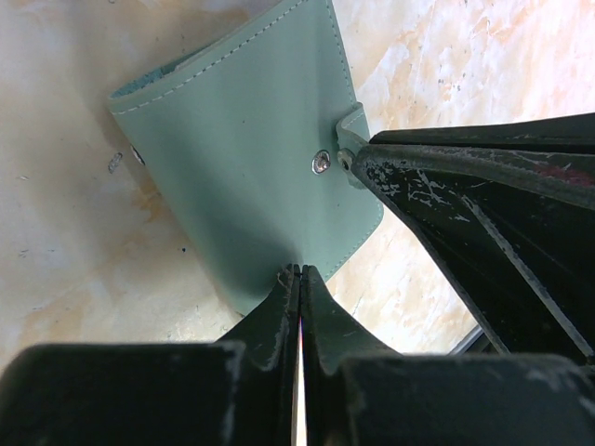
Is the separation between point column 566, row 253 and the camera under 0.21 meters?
yes

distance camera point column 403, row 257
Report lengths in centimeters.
Roughly 23.5 centimeters from the viewpoint.

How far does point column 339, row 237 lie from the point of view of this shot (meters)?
Point column 339, row 237 sits about 0.162 meters away.

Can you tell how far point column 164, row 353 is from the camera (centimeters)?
3.3 centimeters.

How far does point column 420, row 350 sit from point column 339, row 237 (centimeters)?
I get 17.4 centimeters.

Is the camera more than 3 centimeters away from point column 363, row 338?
yes

